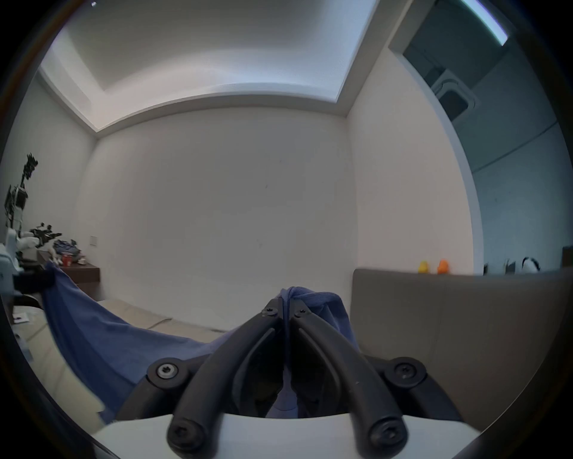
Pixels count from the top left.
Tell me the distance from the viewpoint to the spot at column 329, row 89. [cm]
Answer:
109.7 cm, roughly.
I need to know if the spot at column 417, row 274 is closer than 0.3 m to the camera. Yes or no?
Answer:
No.
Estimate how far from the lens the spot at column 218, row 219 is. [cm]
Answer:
Looks like 107.6 cm.
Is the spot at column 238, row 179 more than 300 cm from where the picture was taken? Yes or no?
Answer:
No.
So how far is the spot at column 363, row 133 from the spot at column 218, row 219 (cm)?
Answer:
Around 118.8 cm.
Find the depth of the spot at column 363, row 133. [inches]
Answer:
Looks like 40.0 in.
